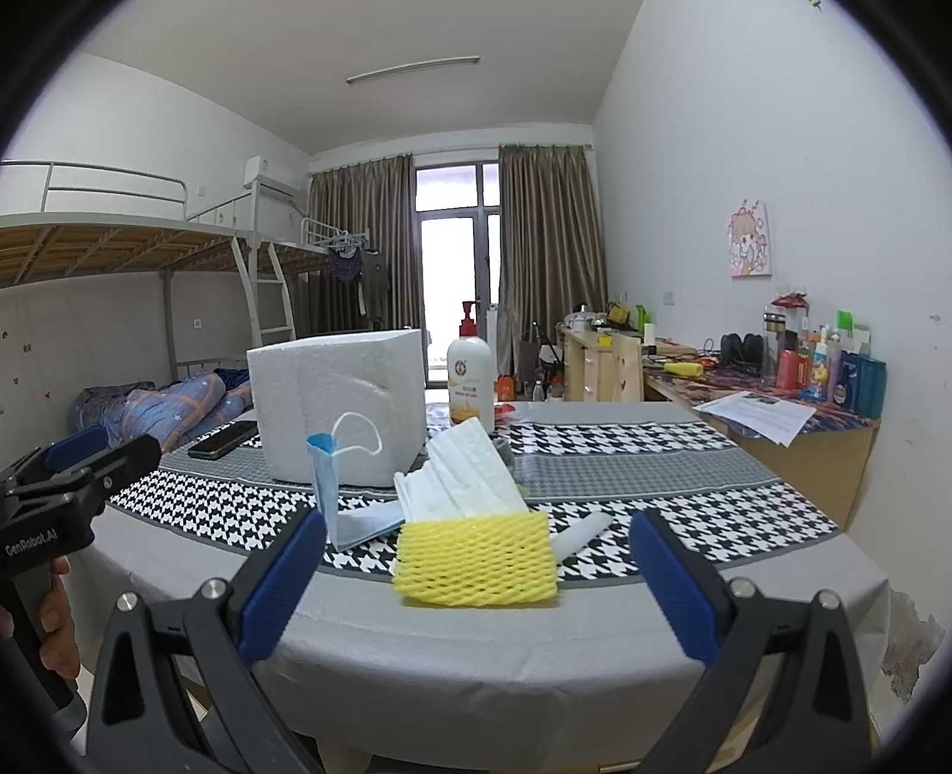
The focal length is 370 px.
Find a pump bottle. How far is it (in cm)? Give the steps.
Pixel: (470, 381)
Edge pixels: (447, 370), (495, 367)
Span in pixels = sqrt((495 - 447)**2 + (370 - 367)**2) = 48 px
Physical span ~ 7.1 cm
Depth = focal length * physical span / span in pixels = 370 * 7.1 / 48 = 54.7 cm
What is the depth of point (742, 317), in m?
1.178
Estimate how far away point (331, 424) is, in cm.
36.6
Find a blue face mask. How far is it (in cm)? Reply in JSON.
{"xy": [331, 495], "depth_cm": 26.5}
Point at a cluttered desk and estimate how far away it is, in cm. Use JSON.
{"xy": [774, 411], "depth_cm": 58.0}
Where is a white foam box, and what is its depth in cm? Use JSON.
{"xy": [340, 405], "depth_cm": 36.0}
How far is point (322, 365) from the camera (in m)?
0.349
